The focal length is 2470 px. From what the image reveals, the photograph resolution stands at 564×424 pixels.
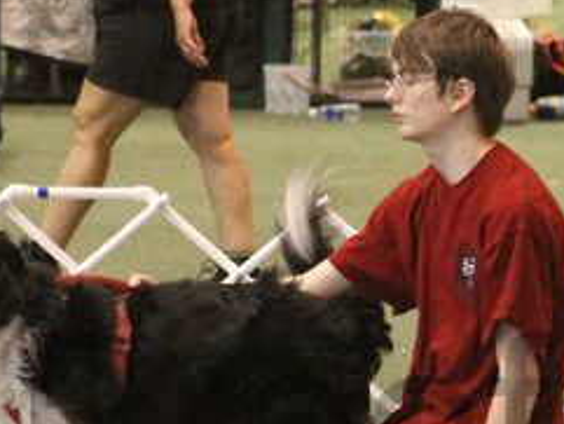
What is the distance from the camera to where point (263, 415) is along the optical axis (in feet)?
13.1

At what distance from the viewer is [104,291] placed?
4.01 metres

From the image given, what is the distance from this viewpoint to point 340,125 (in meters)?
10.7

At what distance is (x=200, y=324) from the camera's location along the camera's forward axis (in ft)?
13.1

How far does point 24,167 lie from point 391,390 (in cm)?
456

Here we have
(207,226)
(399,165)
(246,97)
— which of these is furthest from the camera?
(246,97)

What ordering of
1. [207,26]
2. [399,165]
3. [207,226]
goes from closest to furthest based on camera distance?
[207,26] → [207,226] → [399,165]

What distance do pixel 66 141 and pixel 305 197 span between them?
5869mm

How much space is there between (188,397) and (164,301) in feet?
0.55

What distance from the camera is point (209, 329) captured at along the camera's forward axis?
13.1 ft

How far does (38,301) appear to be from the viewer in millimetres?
3916

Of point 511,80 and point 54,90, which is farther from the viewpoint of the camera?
point 54,90

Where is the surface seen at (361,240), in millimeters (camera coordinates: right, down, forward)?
(131, 46, 4078)

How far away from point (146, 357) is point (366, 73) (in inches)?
294

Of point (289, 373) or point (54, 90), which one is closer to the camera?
point (289, 373)

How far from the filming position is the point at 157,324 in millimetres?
3997

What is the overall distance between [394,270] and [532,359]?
320mm

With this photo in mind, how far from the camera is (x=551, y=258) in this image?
12.7 feet

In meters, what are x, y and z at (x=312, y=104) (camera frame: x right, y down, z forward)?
(0.14, -0.48, 11.06)

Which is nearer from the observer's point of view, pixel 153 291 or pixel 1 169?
pixel 153 291

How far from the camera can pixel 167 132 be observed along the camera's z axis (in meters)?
10.4

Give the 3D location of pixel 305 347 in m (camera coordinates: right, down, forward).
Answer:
(0.04, 0.22, 4.00)

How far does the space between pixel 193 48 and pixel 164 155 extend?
3794 millimetres
